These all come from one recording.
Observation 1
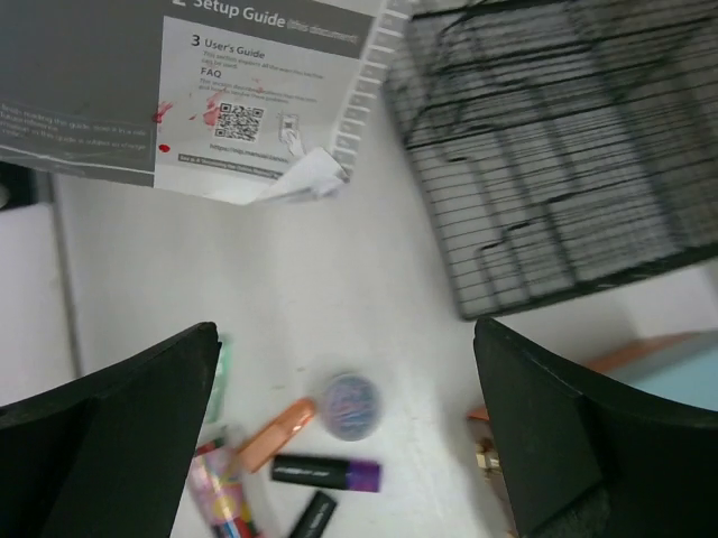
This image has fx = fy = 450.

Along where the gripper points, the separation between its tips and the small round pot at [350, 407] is 0.084m.
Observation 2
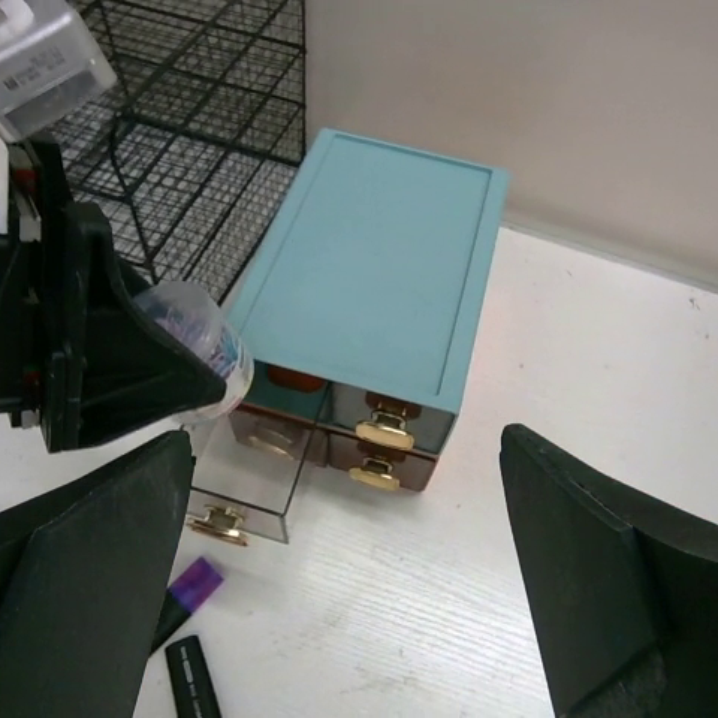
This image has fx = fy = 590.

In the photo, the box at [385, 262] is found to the right of the gripper.
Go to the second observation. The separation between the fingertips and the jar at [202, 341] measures 0.162m.
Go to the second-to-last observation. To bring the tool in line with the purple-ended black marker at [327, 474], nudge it left.
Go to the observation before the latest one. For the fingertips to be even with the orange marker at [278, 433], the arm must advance 0.074m.
